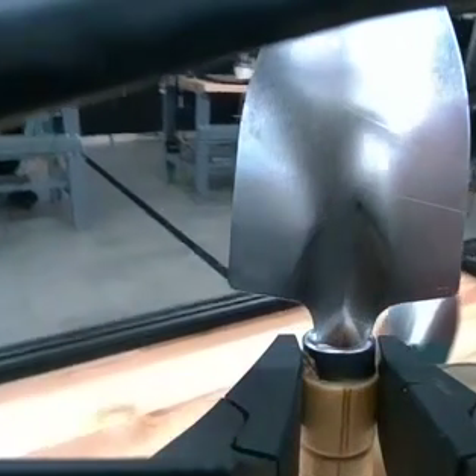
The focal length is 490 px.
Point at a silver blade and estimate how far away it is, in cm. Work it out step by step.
Position in the image: (353, 182)
Endpoints: (237, 166), (467, 183)
Size in pixels = sqrt((467 - 237)^2 + (183 - 166)^2) = 231 px
Real size: about 4.4 cm
Distance from the camera = focal length * real size / size in pixels = 490 * 4.4 / 231 = 9.3 cm
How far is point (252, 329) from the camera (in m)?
0.572
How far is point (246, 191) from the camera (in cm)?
9.6
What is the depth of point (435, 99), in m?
0.087
